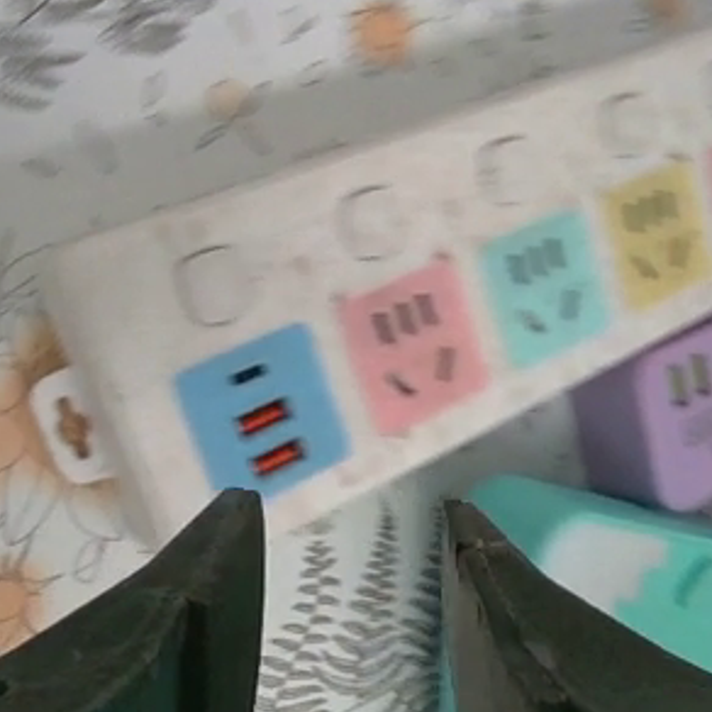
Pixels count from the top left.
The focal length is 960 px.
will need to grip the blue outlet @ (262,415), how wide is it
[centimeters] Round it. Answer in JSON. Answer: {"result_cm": 3}
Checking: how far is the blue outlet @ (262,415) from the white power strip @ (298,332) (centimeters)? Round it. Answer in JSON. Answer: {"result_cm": 2}
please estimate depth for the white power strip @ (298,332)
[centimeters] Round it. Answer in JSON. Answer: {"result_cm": 22}
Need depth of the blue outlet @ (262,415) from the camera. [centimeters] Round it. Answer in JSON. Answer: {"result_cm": 21}
